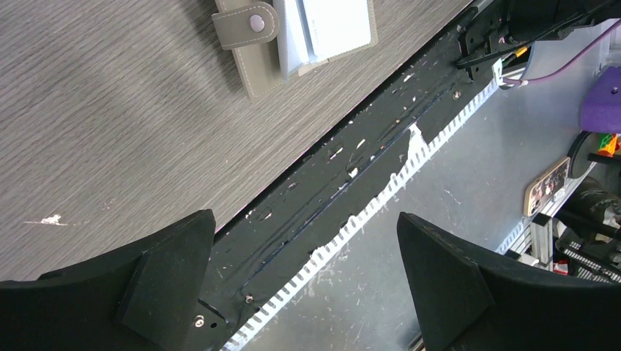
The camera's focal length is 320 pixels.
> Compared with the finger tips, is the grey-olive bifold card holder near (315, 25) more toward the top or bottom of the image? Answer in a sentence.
The grey-olive bifold card holder near (315, 25) is closer to the top edge than the finger tips.
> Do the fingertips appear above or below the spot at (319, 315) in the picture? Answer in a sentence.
The fingertips appear above the spot at (319, 315) in the picture.
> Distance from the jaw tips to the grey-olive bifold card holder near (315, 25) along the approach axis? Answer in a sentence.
The remaining forward travel before the fingers are even with the grey-olive bifold card holder near (315, 25) is 0.182 m.
